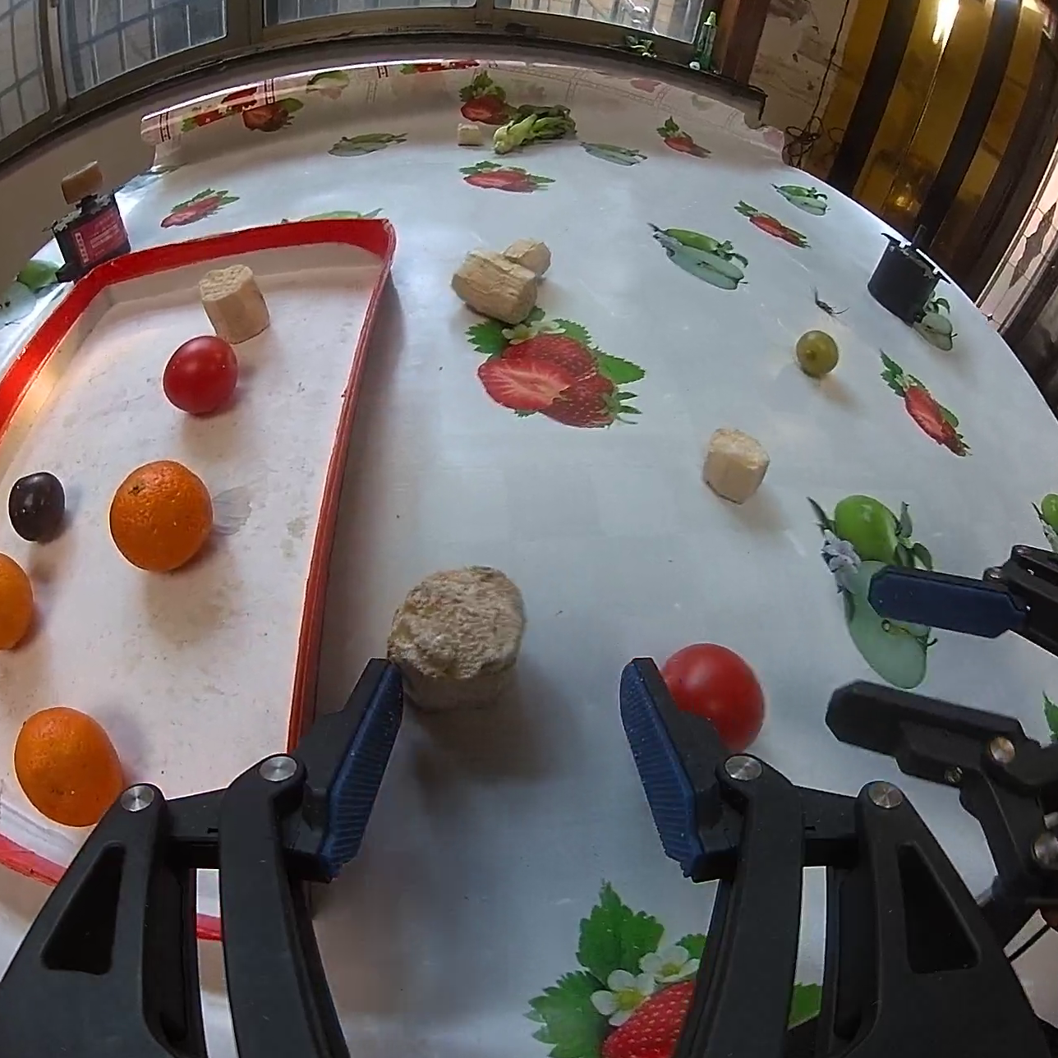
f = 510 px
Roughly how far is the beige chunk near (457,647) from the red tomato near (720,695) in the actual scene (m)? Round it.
0.07 m
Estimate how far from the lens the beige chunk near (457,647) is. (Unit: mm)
118 mm
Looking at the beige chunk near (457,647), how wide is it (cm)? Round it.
3 cm
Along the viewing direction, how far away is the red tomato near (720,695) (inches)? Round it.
5 in
